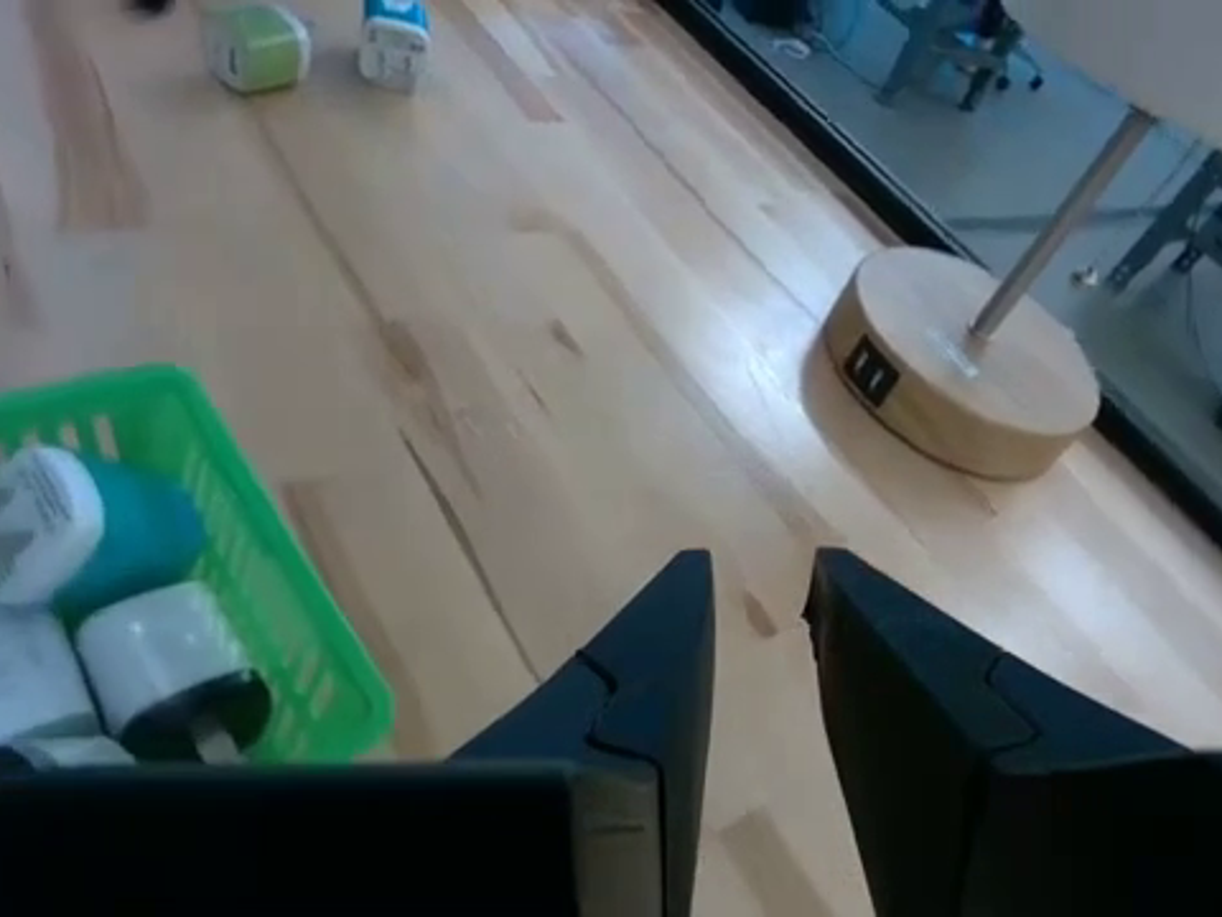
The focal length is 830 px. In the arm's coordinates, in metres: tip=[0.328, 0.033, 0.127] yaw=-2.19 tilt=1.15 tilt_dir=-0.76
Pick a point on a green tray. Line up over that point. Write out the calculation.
Green tray: at (136, 416)
Spot straight below the gripper: (571, 909)
Error right in the image: about -0.128 m
Error up in the image: about 0.083 m
Image right, in the arm's axes = (cos(yaw), sin(yaw)) = (cos(-2.19), sin(-2.19)) = (-0.580, -0.814)
Image up, in the arm's axes = (-sin(yaw), cos(yaw)) = (0.814, -0.580)
Move = error right * image right + error up * image up = -0.128 * (-0.580, -0.814) + 0.083 * (0.814, -0.580) = (0.142, 0.056) m
New position = tip + move = (0.328, 0.033) + (0.142, 0.056) = (0.470, 0.089) m
Length of the move = sqrt(0.142^2 + 0.056^2) = 0.153 m
Lined up before moving (within 0.02 m)? 0.153 >= 0.02, so no
